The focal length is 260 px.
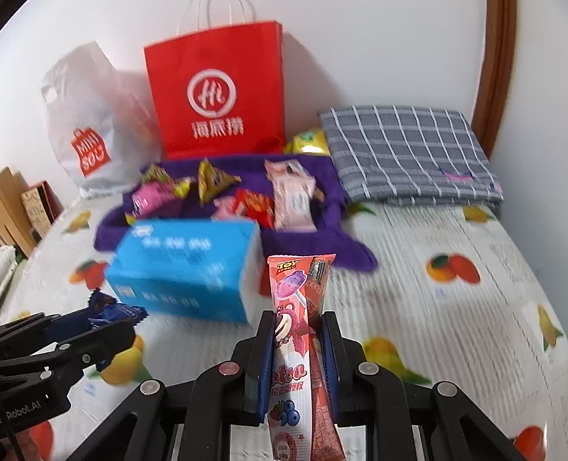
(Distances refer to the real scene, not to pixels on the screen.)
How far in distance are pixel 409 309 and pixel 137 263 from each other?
0.28m

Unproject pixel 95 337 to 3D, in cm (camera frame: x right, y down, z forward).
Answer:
(-10.5, 5.5, 10.5)

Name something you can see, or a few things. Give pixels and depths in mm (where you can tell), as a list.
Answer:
- fruit-print tablecloth (453, 316): 218 mm
- purple towel (318, 177)
- pink lollipop packet (300, 345): 87 mm
- blue tissue pack (183, 274): 211 mm

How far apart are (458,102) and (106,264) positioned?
751 mm

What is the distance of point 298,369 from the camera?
8.1 centimetres

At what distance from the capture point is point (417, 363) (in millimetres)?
187

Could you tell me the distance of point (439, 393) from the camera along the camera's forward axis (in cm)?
5.5

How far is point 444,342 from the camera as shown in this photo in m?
0.20

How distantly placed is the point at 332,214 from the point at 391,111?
0.999 ft

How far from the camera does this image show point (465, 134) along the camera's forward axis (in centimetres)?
42.9

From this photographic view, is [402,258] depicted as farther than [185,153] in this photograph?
No

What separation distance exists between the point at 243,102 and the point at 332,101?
0.20 metres

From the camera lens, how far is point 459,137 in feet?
1.40

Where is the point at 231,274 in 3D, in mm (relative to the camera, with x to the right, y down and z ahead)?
(-43, 36, 208)

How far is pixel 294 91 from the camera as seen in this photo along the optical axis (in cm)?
47.5

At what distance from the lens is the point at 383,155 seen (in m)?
0.41

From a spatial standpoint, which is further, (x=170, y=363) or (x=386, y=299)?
(x=386, y=299)

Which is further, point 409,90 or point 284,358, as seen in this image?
point 409,90
